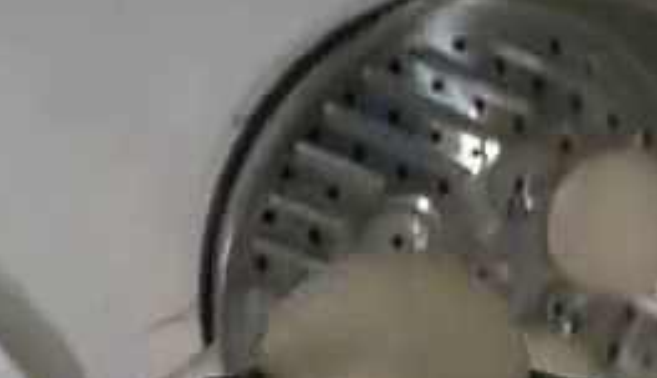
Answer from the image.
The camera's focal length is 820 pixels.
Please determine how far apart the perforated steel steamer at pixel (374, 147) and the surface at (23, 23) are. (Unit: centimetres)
24.9 cm.
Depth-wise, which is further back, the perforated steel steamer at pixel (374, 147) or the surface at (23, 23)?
The surface at (23, 23).
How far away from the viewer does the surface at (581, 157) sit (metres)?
0.401 m.
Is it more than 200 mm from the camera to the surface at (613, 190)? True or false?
True.
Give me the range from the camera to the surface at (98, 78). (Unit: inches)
20.1 in.
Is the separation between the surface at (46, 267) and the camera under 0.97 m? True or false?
True.
